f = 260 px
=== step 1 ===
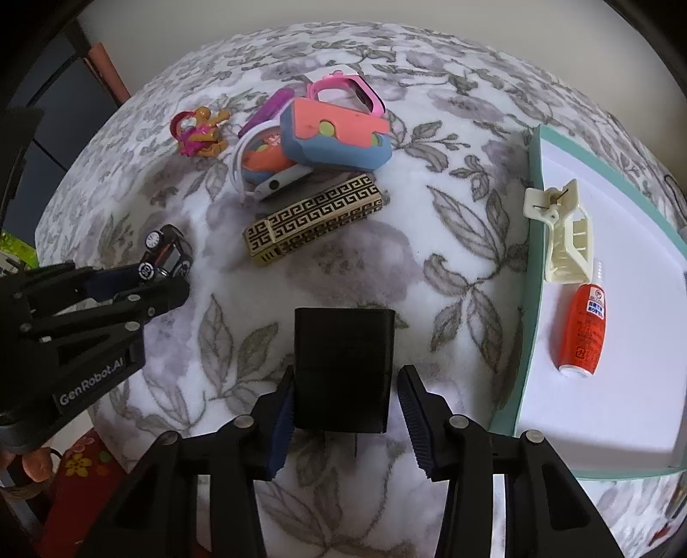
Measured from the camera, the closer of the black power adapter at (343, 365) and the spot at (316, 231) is the black power adapter at (343, 365).
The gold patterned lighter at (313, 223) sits 133 mm from the camera.
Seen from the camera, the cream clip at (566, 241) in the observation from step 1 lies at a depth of 94 mm.
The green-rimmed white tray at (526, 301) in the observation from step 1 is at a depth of 115 mm.
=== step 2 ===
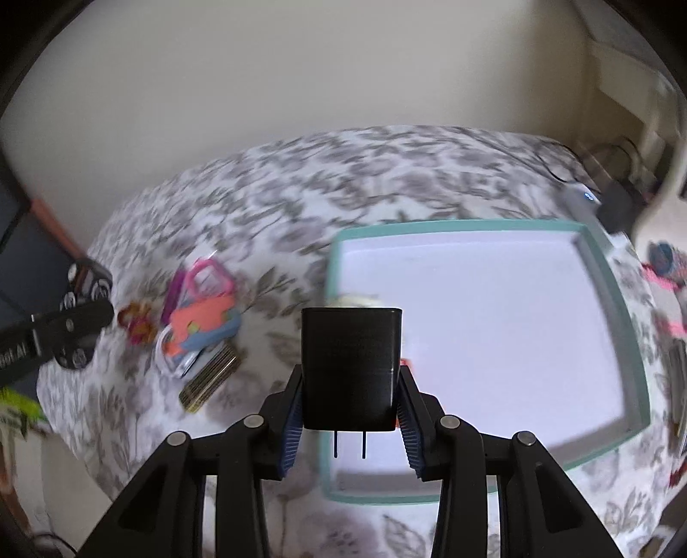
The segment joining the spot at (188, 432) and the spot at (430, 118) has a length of 611 mm.
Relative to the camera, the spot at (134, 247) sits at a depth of 401 mm.
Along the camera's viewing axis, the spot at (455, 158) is 329 mm out.
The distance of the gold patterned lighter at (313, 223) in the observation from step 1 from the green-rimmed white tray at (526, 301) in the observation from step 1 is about 119 mm.
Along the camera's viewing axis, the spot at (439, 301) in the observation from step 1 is 130 mm out.
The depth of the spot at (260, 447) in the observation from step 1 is 67 mm.
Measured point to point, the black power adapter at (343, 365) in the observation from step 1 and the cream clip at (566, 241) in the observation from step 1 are 122 mm apart.
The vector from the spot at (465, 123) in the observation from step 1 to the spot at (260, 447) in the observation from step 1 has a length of 249 mm.
